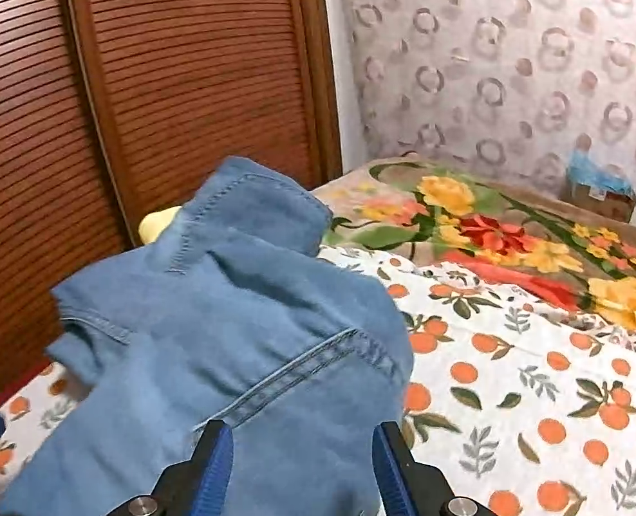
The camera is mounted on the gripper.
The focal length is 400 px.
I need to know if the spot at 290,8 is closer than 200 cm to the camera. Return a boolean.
true
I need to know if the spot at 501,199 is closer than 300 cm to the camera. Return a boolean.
true
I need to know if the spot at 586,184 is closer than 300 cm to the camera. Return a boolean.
true
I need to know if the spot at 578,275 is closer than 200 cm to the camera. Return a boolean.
true
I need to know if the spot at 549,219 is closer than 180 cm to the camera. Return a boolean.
true
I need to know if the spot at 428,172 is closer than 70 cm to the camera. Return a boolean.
false
